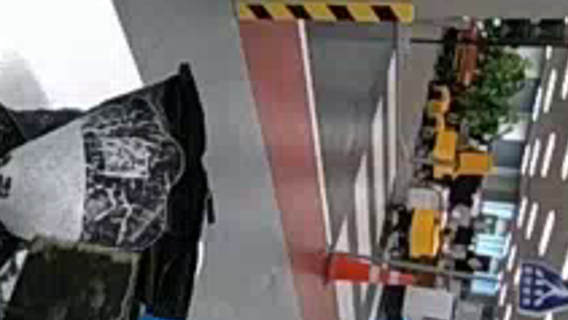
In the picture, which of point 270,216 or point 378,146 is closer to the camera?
point 270,216

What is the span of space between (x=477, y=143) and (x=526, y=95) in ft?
3.697

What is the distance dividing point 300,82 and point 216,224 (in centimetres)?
138.6

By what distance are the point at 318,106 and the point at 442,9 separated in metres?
1.977

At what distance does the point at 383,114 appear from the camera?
278.22 inches

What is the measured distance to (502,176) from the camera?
997.1 cm

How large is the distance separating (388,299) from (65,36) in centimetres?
866.0

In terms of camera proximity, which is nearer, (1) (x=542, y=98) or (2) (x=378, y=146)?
(2) (x=378, y=146)

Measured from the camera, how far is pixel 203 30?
245.8cm

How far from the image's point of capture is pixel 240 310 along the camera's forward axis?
11.045 feet

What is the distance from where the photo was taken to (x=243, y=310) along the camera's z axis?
3398mm

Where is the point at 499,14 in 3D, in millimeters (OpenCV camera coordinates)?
(827, -565, 2421)

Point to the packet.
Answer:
[133, 173]

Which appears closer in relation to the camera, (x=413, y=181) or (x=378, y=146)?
(x=378, y=146)

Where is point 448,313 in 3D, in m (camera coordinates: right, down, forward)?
(2.344, 2.239, 8.710)

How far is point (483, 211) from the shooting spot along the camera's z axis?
32.516 ft

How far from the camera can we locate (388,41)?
271.57 inches

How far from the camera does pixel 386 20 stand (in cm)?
256.9
